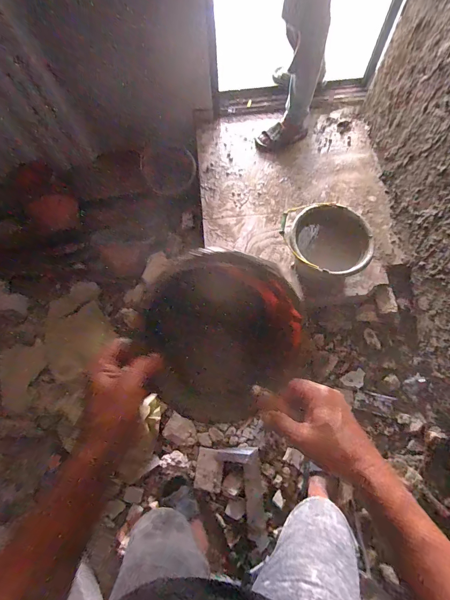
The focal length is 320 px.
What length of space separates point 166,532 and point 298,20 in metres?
1.59

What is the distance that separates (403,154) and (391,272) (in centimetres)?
45.9

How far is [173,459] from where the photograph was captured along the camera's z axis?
121.5cm

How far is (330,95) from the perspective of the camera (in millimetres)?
1548

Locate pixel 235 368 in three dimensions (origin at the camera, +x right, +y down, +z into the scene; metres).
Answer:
(0.016, 0.104, 0.485)

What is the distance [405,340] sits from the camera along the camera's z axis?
126.5 cm

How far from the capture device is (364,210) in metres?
1.38

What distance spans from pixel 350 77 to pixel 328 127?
256 mm

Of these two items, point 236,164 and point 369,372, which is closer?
point 369,372

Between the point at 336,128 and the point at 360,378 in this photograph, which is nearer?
the point at 360,378

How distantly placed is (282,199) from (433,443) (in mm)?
1116

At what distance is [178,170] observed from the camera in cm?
141.9

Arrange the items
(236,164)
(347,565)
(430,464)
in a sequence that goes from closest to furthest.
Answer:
(347,565) < (430,464) < (236,164)

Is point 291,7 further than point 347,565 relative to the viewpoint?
Yes

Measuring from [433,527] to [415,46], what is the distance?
56.71 inches

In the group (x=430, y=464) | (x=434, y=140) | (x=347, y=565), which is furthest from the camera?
(x=430, y=464)

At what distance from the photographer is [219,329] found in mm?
467

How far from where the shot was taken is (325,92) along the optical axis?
60.74 inches

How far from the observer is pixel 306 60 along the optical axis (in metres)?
1.25

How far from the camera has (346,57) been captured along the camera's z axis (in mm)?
1466

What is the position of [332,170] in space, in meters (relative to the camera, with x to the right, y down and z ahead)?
(0.486, -0.586, 1.446)

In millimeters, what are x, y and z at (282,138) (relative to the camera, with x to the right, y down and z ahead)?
(265, -750, 1482)

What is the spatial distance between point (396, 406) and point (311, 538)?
2.660ft
